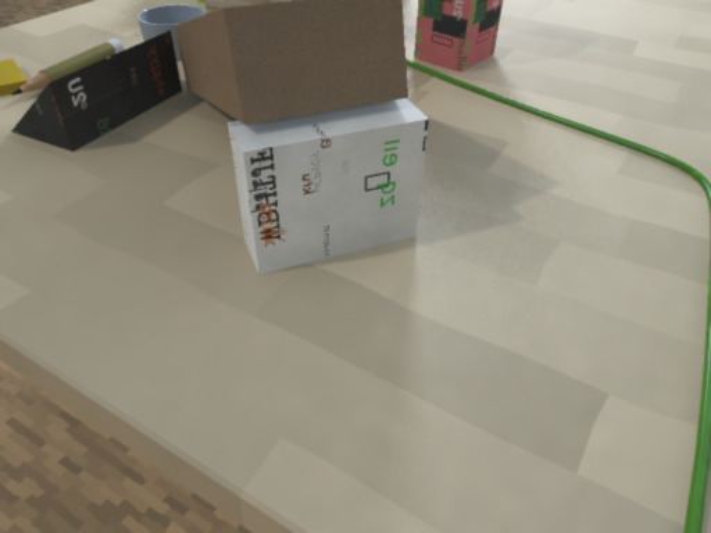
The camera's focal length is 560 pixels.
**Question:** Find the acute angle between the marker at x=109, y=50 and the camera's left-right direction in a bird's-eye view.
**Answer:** Approx. 66 degrees.

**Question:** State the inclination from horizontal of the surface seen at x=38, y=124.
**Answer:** Approx. 90 degrees.

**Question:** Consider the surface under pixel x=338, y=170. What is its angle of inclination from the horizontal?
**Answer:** Approx. 90 degrees.

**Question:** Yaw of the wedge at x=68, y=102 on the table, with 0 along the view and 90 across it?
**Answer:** Approx. 26 degrees.

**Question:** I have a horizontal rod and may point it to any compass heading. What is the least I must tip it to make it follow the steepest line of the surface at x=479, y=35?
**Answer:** Approx. 90 degrees.

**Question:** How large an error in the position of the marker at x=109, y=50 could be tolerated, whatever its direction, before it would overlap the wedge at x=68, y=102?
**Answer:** Approx. 0.031 metres.

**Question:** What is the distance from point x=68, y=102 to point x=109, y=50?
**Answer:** Approx. 0.158 metres.

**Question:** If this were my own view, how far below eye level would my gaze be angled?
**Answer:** Approx. 41 degrees.

